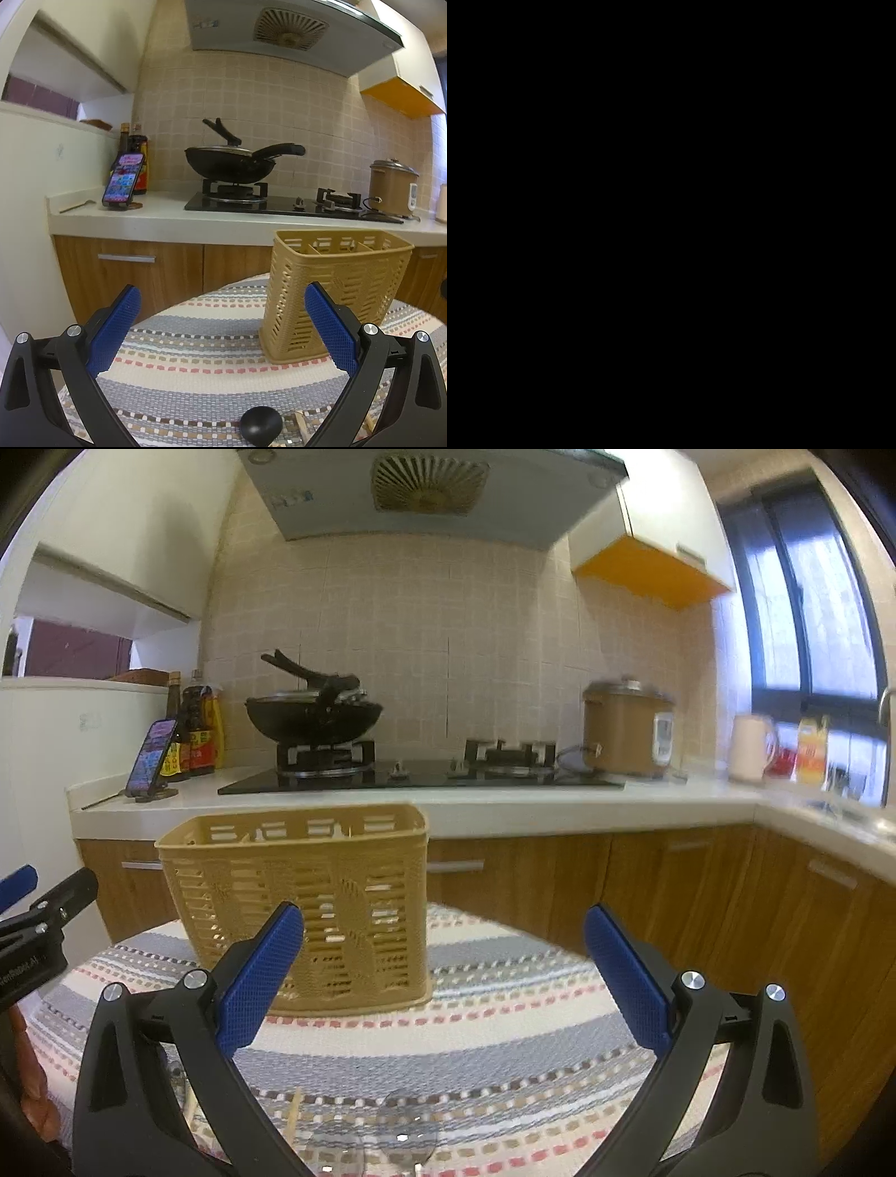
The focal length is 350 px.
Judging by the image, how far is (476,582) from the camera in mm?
902

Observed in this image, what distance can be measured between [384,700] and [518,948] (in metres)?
0.83

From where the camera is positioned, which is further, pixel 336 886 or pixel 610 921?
pixel 336 886

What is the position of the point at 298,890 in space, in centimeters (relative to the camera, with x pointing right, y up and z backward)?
(-8.9, -4.6, -19.0)

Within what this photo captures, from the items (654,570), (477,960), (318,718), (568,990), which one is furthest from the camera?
(654,570)

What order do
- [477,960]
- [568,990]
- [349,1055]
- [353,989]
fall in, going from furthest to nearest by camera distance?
[477,960] > [568,990] > [353,989] > [349,1055]

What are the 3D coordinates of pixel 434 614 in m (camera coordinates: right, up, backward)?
(-0.037, 0.598, -0.914)

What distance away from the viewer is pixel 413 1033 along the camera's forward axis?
0.714 feet

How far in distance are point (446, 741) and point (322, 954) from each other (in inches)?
34.16

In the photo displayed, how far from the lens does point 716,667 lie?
0.89 metres

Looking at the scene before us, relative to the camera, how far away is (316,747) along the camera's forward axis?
677 millimetres

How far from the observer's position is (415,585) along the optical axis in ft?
2.89

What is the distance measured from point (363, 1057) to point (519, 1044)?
113 mm

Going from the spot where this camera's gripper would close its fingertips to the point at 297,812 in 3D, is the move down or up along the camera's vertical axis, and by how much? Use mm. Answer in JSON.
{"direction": "up", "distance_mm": 38}

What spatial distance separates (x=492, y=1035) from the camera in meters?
0.22

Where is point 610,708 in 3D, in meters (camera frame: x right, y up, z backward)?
(0.410, 0.265, -0.766)

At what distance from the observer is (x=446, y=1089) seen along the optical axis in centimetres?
17.0

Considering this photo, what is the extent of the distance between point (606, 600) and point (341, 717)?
40.54 inches

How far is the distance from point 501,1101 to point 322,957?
15.4cm

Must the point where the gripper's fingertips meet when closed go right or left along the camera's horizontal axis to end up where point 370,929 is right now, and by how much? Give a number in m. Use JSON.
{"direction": "left", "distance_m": 0.051}

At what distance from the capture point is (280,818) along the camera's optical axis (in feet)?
0.81

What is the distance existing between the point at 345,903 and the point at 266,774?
0.59 meters

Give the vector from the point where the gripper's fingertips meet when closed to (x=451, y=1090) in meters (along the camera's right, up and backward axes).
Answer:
(0.002, -0.141, -0.040)

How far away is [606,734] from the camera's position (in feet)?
2.60

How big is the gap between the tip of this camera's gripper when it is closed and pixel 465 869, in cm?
35.5

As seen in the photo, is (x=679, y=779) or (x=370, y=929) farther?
(x=679, y=779)

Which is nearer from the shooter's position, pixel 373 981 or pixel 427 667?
pixel 373 981
